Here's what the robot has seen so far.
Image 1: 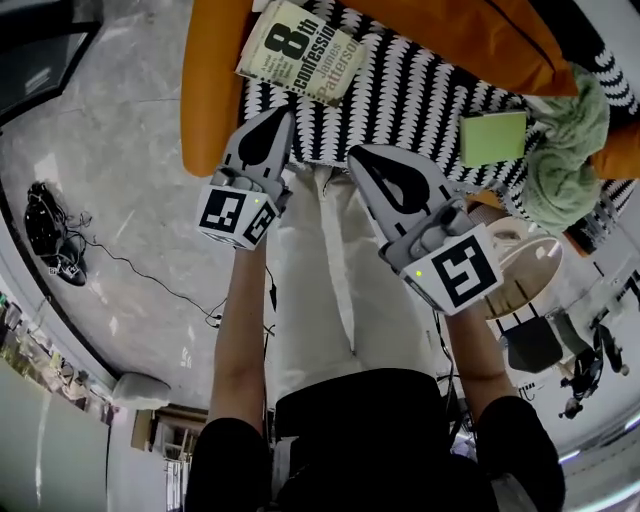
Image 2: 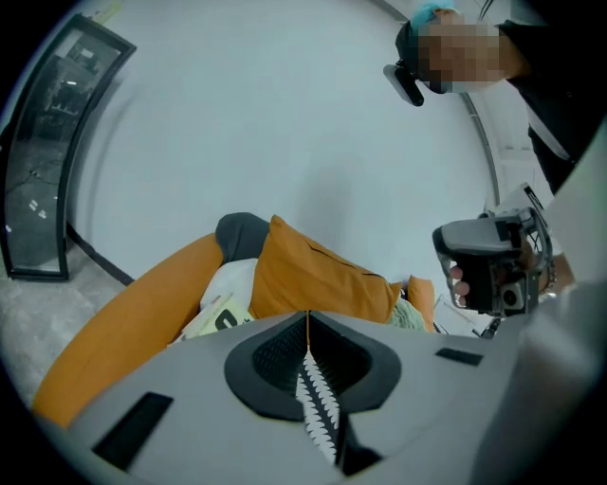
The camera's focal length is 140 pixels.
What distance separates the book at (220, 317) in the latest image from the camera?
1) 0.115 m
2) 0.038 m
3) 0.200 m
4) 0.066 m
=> 3
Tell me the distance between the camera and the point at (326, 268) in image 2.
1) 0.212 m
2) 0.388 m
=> 2
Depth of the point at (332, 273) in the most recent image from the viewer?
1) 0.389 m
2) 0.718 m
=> 1
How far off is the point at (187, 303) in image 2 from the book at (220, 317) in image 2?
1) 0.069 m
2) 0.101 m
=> 1
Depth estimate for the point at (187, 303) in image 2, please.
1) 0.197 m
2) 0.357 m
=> 1
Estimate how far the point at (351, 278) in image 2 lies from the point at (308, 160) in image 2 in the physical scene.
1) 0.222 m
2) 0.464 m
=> 2
